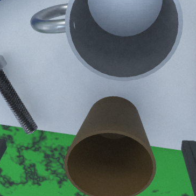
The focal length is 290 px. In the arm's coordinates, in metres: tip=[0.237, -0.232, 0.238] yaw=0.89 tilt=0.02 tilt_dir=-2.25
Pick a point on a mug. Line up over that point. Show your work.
Mug: pixel (118, 22)
Going straight down, the gripper lands at: (114, 17)
Error right in the picture ≈ 0.004 m
Error up in the picture ≈ -0.005 m
Picture right, in the arm's axes = (cos(yaw), sin(yaw)) = (cos(0.89), sin(0.89)) = (0.629, 0.777)
Picture up, in the arm's axes = (-sin(yaw), cos(yaw)) = (-0.777, 0.629)
Move = error right × picture right + error up × picture up = 0.004 × (0.629, 0.777) + (-0.005) × (-0.777, 0.629) = (0.006, 0.000) m
Goal = tip + move = (0.237, -0.232) + (0.006, 0.000) = (0.243, -0.232) m
Distance to move = √(0.006² + 0.000²) = 0.006 m
Already lined up (within 0.02 m)? 0.006 < 0.02, so yes
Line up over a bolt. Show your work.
Bolt: pixel (7, 91)
Going straight down, the gripper lands at: (114, 17)
Error right in the picture ≈ -0.116 m
Error up in the picture ≈ -0.076 m
Picture right, in the arm's axes = (cos(yaw), sin(yaw)) = (cos(0.89), sin(0.89)) = (0.629, 0.777)
Picture up, in the arm's axes = (-sin(yaw), cos(yaw)) = (-0.777, 0.629)
Move = error right × picture right + error up × picture up = -0.116 × (0.629, 0.777) + (-0.076) × (-0.777, 0.629) = (-0.014, -0.138) m
Goal = tip + move = (0.237, -0.232) + (-0.014, -0.138) = (0.223, -0.370) m
Distance to move = √((-0.014)² + (-0.138)²) = 0.139 m
Already lined up (within 0.02 m)? 0.139 ≥ 0.02, so no
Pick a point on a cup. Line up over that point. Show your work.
Cup: pixel (111, 153)
Going straight down, the gripper lands at: (114, 17)
Error right in the picture ≈ -0.004 m
Error up in the picture ≈ -0.152 m
Picture right, in the arm's axes = (cos(yaw), sin(yaw)) = (cos(0.89), sin(0.89)) = (0.629, 0.777)
Picture up, in the arm's axes = (-sin(yaw), cos(yaw)) = (-0.777, 0.629)
Move = error right × picture right + error up × picture up = -0.004 × (0.629, 0.777) + (-0.152) × (-0.777, 0.629) = (0.116, -0.099) m
Goal = tip + move = (0.237, -0.232) + (0.116, -0.099) = (0.353, -0.331) m
Distance to move = √(0.116² + (-0.099)²) = 0.153 m
Already lined up (within 0.02 m)? 0.153 ≥ 0.02, so no
